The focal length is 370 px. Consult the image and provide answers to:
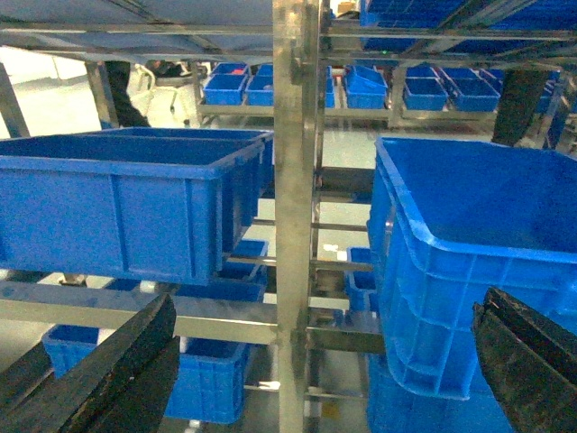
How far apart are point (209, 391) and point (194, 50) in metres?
0.72

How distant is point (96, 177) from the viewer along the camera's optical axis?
48.0 cm

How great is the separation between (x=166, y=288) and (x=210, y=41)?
45.9cm

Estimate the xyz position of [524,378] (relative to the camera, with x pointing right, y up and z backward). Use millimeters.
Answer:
(49, -34, -80)

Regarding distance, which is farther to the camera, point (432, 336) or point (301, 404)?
point (301, 404)

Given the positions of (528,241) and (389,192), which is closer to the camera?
(389,192)

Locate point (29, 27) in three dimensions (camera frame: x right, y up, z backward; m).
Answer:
(-0.430, 0.315, -0.582)

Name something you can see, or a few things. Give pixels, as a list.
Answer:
- deep blue crate (469,234)

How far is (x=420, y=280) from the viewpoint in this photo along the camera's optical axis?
315mm

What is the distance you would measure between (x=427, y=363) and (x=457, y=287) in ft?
0.29

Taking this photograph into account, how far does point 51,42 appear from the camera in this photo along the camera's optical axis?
0.77 meters

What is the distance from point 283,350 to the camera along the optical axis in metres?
0.49

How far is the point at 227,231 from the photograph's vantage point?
0.56m

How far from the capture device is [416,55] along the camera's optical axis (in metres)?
0.84

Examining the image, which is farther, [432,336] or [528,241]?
[528,241]

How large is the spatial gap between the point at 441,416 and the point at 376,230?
33.1 centimetres

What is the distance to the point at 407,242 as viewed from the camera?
33.5 centimetres

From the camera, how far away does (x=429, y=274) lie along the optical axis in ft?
0.97
